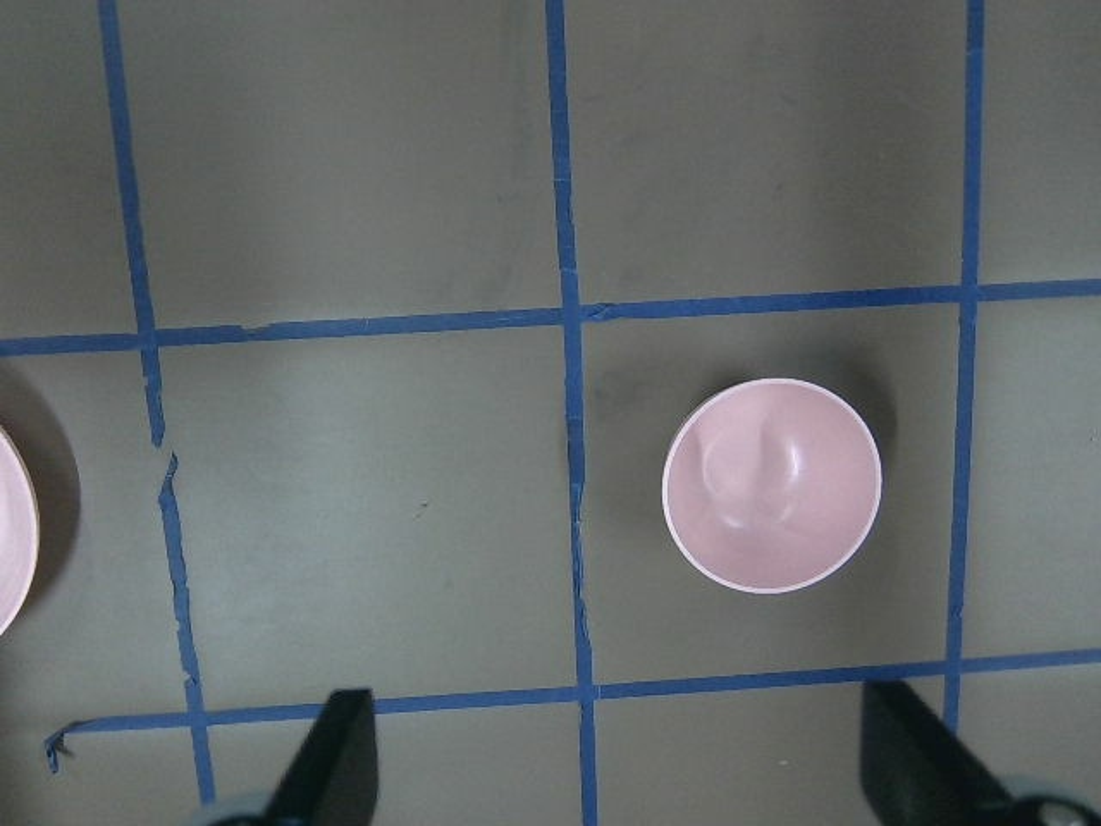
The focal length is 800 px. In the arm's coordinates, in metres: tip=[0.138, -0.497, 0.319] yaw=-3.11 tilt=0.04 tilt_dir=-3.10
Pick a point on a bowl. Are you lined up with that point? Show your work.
Bowl: pixel (775, 474)
Spot straight below the gripper: (555, 458)
Error right in the picture ≈ 0.131 m
Error up in the picture ≈ -0.012 m
Picture right, in the arm's axes = (cos(yaw), sin(yaw)) = (cos(-3.11), sin(-3.11)) = (-1.000, -0.032)
Picture up, in the arm's axes = (-sin(yaw), cos(yaw)) = (0.032, -1.000)
Move = error right × picture right + error up × picture up = 0.131 × (-1.000, -0.032) + (-0.012) × (0.032, -1.000) = (-0.131, 0.008) m
New position = tip + move = (0.138, -0.497) + (-0.131, 0.008) = (0.007, -0.489) m
Distance to move = √((-0.131)² + 0.008²) = 0.131 m
Lined up (within 0.02 m)? 0.131 ≥ 0.02, so no
